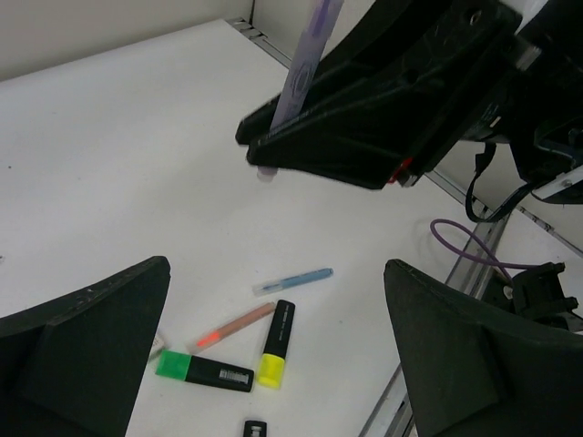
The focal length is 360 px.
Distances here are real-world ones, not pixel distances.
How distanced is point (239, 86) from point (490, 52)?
590 millimetres

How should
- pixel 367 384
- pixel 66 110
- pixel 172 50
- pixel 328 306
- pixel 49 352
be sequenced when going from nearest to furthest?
pixel 49 352
pixel 367 384
pixel 328 306
pixel 66 110
pixel 172 50

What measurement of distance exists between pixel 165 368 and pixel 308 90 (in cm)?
32.4

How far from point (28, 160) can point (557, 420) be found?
579 mm

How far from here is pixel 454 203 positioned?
674 millimetres

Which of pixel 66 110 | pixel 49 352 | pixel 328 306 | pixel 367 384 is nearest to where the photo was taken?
pixel 49 352

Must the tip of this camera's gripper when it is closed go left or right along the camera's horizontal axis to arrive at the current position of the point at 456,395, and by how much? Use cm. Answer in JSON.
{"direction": "right", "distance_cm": 4.6}

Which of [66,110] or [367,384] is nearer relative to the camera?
[367,384]

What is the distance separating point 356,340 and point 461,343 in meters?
0.41

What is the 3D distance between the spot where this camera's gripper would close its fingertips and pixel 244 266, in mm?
335

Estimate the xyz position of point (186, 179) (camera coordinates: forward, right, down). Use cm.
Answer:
(52.7, -15.0, -6.6)

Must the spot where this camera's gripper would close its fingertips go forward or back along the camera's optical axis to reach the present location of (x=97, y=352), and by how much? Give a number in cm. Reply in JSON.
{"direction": "back", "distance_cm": 5.4}

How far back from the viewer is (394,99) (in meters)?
0.16

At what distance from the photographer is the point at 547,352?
55mm

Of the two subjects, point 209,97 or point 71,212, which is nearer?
point 71,212

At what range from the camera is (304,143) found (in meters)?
0.17

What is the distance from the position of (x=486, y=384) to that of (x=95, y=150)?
1.827 ft

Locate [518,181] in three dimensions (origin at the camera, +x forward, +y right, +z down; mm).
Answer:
(717, 469, -86)

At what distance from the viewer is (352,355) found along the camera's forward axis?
45.3 centimetres

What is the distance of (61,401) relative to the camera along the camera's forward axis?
0.08 m

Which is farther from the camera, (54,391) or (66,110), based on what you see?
(66,110)

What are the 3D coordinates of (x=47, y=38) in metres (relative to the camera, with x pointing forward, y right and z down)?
(0.547, -0.373, -0.288)

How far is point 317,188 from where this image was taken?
594 millimetres

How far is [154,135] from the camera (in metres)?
0.56

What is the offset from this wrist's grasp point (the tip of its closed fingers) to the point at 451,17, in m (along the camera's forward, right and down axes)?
(0.001, 0.075, -0.105)

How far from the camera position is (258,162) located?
0.17 meters

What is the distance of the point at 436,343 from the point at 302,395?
35.5 centimetres
